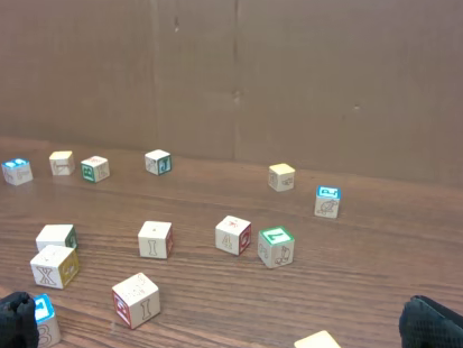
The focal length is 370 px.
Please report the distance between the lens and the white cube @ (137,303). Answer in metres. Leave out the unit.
0.307
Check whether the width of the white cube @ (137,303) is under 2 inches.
Yes.
